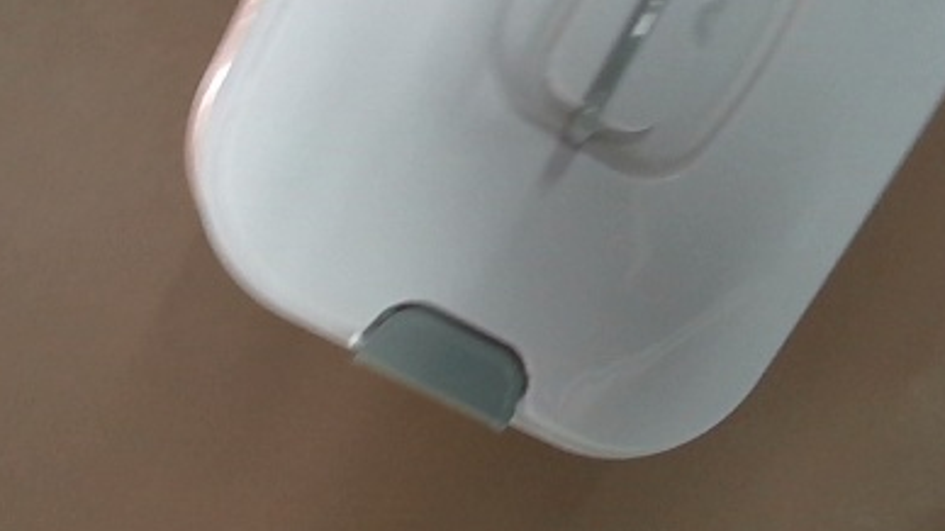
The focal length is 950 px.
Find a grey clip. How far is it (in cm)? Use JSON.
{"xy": [442, 361], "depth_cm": 32.9}
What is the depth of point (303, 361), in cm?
46.1
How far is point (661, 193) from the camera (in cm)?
33.4
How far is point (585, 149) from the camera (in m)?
0.327
